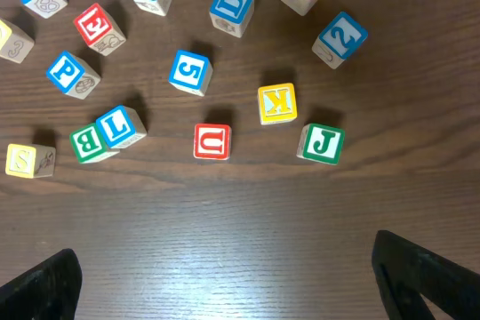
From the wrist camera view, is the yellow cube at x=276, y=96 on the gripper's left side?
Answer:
no
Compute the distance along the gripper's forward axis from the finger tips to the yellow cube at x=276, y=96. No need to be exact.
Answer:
7 in
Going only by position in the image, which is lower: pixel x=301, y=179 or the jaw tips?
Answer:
the jaw tips
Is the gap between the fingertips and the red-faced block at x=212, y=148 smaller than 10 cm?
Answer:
no
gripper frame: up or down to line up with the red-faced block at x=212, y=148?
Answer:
down
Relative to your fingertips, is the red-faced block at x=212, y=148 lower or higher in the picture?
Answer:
higher
